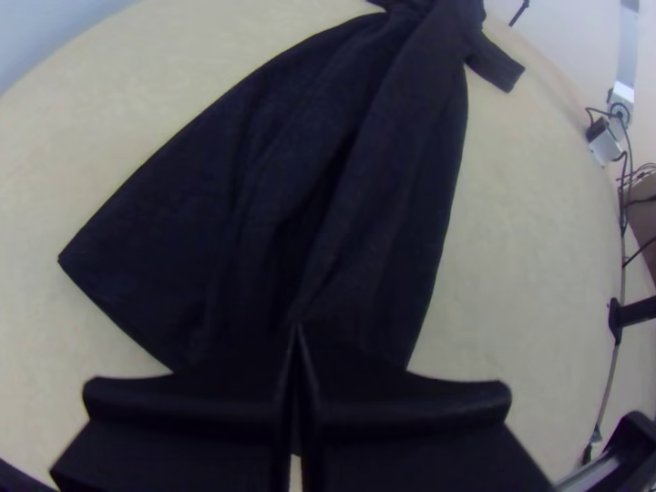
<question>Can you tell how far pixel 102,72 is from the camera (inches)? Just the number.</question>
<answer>8.0</answer>
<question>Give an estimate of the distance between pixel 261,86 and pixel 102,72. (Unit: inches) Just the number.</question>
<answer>6.3</answer>
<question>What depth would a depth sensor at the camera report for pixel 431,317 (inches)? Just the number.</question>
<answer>8.0</answer>
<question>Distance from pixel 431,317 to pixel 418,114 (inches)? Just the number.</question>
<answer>6.2</answer>
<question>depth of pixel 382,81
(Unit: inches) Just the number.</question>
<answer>9.5</answer>
